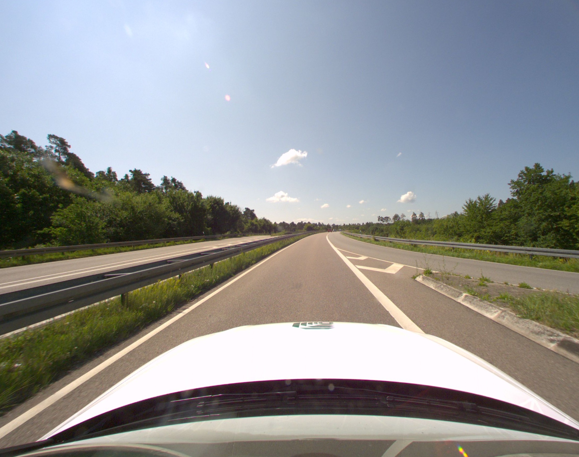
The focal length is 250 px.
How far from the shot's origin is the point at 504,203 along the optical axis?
96.2 feet

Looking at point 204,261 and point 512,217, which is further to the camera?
point 512,217

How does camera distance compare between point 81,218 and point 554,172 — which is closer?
point 81,218

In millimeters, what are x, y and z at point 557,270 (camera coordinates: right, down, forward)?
(10130, 1584, 8613)

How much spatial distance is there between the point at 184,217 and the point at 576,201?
144ft

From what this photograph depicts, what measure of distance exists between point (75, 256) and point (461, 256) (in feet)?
72.3

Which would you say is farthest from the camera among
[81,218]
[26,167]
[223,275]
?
[26,167]

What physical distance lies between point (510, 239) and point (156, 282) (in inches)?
1276

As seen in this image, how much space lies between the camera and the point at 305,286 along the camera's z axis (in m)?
6.44

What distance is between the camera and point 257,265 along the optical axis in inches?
418

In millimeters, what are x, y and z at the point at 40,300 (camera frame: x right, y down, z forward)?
(-2842, 824, 3133)

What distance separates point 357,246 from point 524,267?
12600 mm

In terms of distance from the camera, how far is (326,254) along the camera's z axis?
14.5 meters

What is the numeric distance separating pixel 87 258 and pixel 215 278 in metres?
12.4

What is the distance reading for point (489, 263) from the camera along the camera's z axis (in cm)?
1076

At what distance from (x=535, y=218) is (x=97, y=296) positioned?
103 feet

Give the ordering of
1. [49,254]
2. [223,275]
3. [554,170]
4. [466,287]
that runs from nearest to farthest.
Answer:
1. [466,287]
2. [223,275]
3. [49,254]
4. [554,170]

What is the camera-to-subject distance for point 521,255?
1072 cm

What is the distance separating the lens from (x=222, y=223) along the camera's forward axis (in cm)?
5263

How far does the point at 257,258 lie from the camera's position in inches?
504

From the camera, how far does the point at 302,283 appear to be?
6882mm

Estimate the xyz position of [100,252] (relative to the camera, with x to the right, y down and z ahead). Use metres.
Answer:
(-12.53, 1.57, 17.79)
